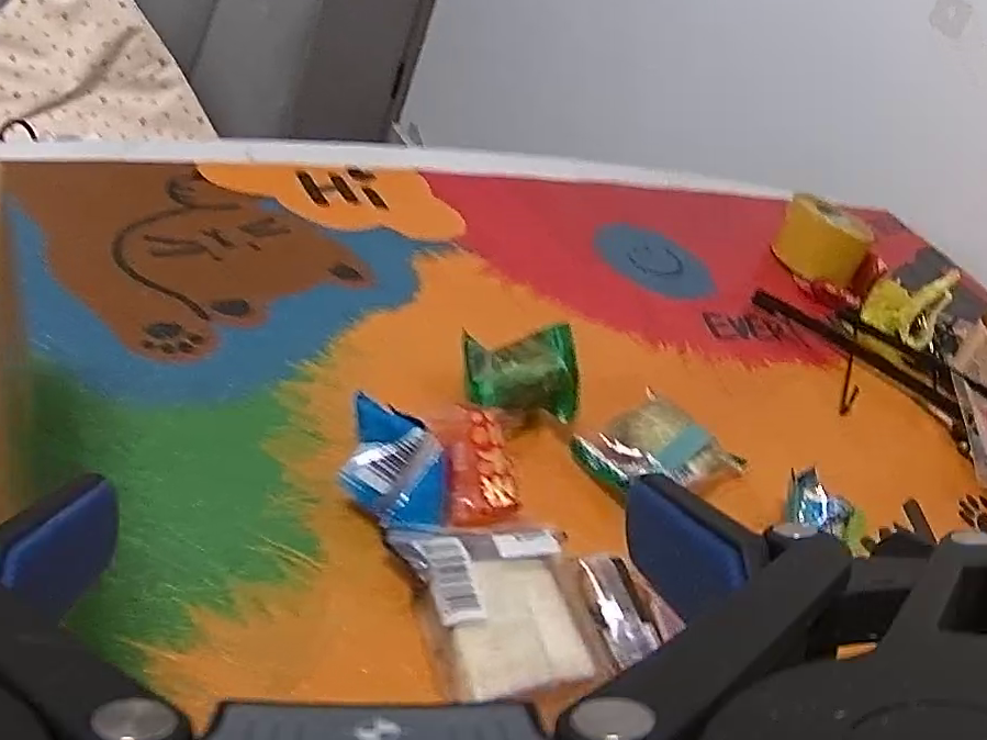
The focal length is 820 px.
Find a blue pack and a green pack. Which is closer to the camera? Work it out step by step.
Blue pack: pixel (395, 467), depth ≈ 29.6 cm
Green pack: pixel (522, 373), depth ≈ 35.7 cm
Comparison: 29.6 < 35.7
Closer to the camera: blue pack
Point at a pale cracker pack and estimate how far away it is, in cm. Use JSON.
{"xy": [511, 609], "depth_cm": 25.4}
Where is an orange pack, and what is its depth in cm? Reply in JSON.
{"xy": [478, 478], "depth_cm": 30.9}
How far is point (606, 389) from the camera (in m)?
0.41
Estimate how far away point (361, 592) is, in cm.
27.7
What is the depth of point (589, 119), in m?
1.51
